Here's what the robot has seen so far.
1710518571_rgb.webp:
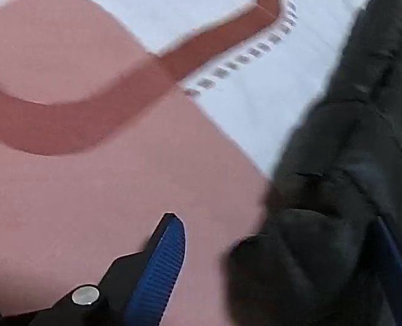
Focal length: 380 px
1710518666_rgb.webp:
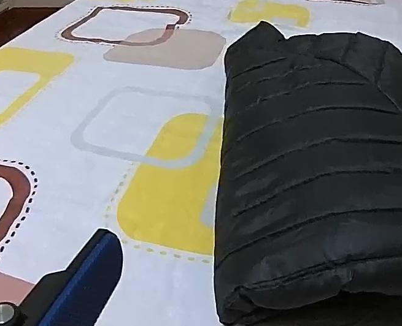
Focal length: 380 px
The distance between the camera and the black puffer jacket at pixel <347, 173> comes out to 10.4 in.
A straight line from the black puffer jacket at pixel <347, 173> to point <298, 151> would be 1.8 in long.
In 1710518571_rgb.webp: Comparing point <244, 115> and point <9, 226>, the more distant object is point <244, 115>.
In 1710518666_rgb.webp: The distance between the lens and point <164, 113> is 19.3 in.
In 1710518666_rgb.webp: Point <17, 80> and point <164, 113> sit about 10.6 in from each other.
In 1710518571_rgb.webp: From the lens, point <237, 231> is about 6.2 in away.
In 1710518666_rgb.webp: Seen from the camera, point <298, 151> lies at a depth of 11.7 in.
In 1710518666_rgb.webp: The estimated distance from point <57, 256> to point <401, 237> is 11.2 in.
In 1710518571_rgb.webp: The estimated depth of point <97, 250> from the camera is 5.1 in.
